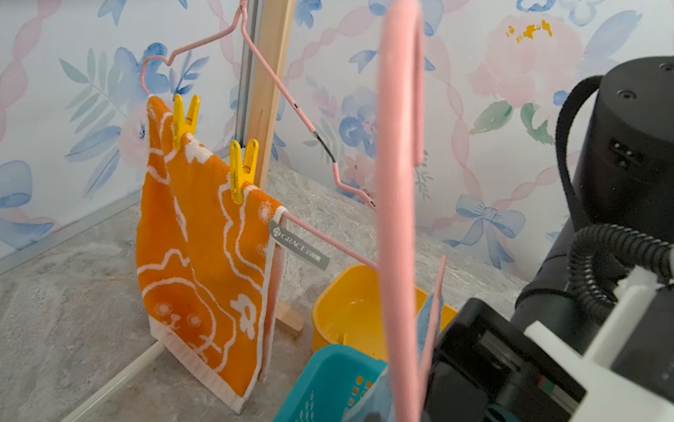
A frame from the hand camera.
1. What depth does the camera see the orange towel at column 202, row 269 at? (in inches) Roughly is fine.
19 in
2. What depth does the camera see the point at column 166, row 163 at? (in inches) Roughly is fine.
18 in
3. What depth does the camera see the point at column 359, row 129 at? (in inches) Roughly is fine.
34 in
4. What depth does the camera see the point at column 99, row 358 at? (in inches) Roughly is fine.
20 in
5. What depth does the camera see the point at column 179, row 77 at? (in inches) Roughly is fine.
29 in
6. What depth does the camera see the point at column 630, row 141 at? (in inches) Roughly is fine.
5 in
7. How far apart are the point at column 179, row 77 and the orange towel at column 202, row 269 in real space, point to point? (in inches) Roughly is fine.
16 in
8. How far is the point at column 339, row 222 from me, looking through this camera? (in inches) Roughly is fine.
31 in
